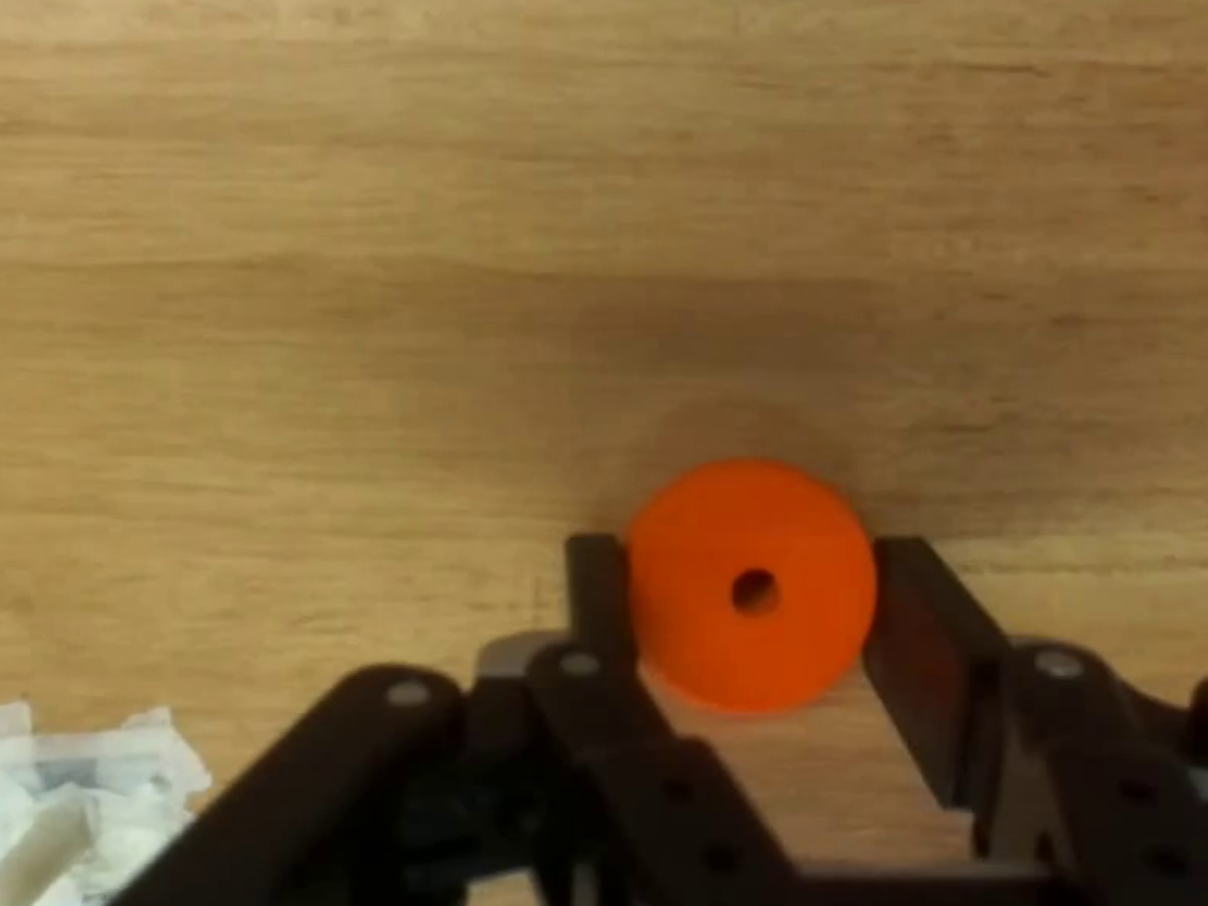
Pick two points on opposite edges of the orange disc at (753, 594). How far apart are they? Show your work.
Real size ≈ 3.5 cm
Edge pixels: (747, 460), (759, 712)
Size in pixels = sqrt((759 - 747)^2 + (712 - 460)^2) = 252 px
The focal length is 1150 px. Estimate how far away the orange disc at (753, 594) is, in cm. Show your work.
Distance = focal length * real size / size in pixels = 1150 * 3.5 / 252 = 16.0 cm
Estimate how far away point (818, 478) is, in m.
0.17
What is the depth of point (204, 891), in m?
0.09
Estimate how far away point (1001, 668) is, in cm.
12.8
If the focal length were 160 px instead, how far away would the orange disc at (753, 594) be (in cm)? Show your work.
Distance = focal length * real size / size in pixels = 160 * 3.5 / 252 = 2.2 cm
